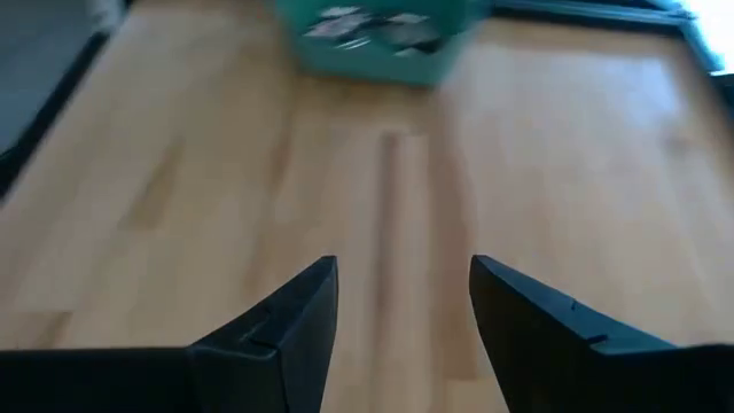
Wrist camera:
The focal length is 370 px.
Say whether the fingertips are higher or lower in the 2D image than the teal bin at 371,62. lower
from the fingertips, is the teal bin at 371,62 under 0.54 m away yes
